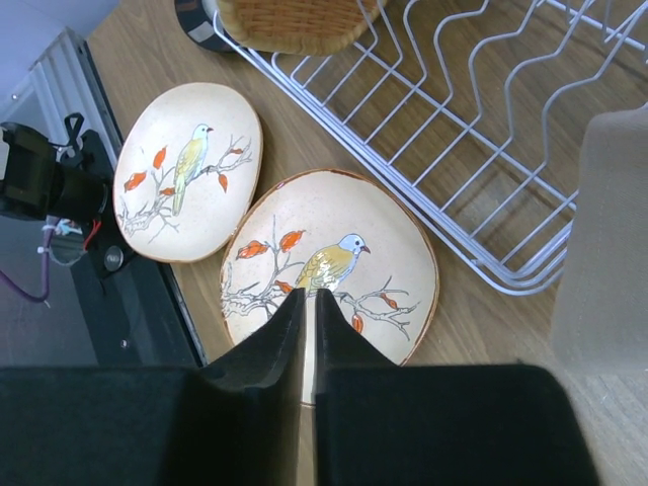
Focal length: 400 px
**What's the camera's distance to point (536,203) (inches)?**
11.8 inches.

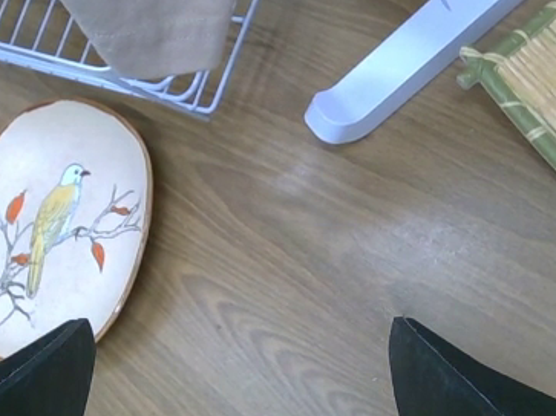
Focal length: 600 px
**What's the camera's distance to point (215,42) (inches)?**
10.6 inches.

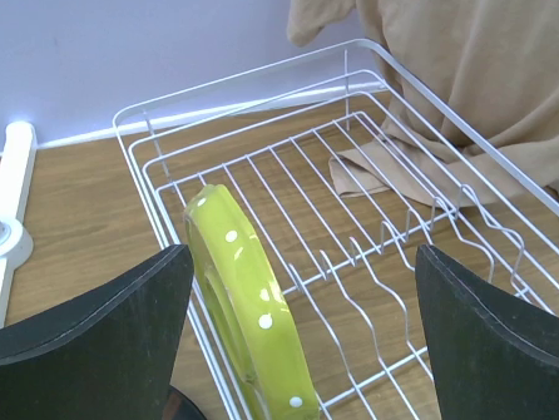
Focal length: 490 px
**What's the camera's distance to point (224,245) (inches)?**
10.9 inches.

